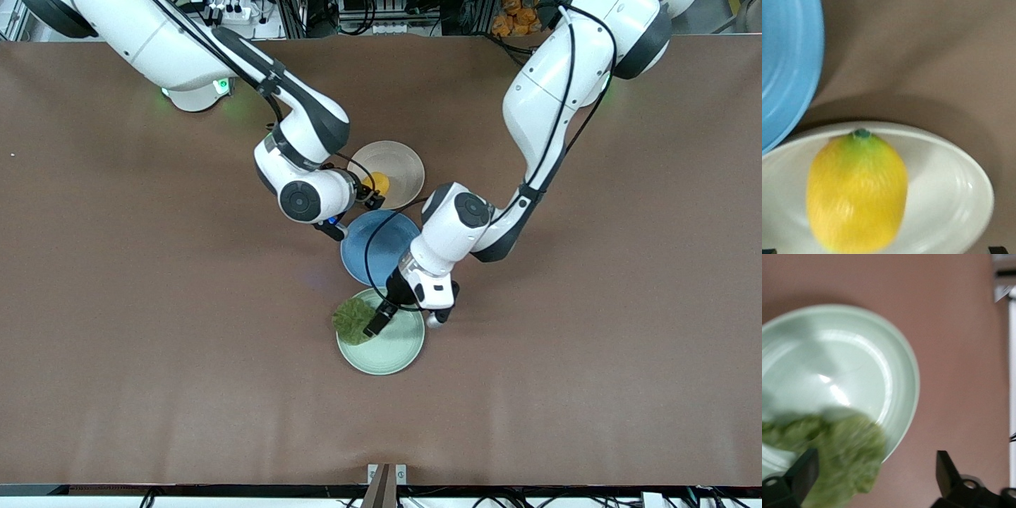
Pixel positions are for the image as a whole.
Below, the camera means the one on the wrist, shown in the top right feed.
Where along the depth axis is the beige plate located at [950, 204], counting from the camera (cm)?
28.7 cm
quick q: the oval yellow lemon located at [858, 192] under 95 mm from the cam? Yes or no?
No
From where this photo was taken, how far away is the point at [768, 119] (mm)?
205 mm
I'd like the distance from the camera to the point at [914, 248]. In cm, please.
32.3 cm
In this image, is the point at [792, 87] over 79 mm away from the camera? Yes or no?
Yes
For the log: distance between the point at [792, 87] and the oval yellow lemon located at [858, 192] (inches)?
2.8 in
